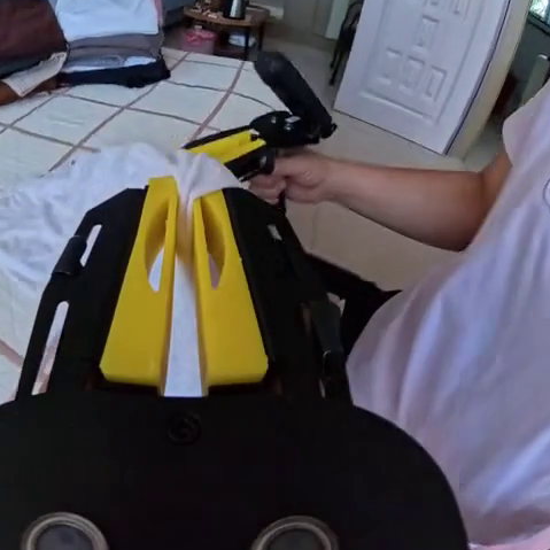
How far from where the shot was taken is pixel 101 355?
0.210 ft

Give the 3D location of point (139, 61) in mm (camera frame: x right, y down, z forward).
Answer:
(-298, -498, 592)

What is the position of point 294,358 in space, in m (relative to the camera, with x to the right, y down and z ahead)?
(0.005, 0.019, 0.075)

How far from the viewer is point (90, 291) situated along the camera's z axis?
7.2 centimetres

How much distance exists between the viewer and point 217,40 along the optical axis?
1861mm

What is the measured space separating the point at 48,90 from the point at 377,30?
6.349 feet

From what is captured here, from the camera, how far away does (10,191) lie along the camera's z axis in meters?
0.348

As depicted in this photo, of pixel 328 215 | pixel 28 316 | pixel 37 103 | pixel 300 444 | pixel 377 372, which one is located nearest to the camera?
pixel 300 444

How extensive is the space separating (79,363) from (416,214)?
440mm

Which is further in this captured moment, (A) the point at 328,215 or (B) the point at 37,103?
(A) the point at 328,215

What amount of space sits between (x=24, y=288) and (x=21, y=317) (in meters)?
0.037

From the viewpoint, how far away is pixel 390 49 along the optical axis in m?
1.693

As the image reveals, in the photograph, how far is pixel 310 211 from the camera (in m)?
1.430

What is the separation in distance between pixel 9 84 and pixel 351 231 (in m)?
1.380

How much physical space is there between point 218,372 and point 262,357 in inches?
0.41

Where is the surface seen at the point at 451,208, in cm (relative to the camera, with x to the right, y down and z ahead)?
(24.1, -7.1, 41.0)

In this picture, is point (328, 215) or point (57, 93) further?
point (328, 215)

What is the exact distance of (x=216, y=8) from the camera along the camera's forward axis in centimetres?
183.4

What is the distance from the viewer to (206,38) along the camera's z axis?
1.734 m

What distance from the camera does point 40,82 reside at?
1.566ft

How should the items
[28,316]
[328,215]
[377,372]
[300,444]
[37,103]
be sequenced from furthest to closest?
1. [328,215]
2. [37,103]
3. [377,372]
4. [28,316]
5. [300,444]

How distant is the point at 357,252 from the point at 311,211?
264 mm

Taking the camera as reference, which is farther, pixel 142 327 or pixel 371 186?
pixel 371 186
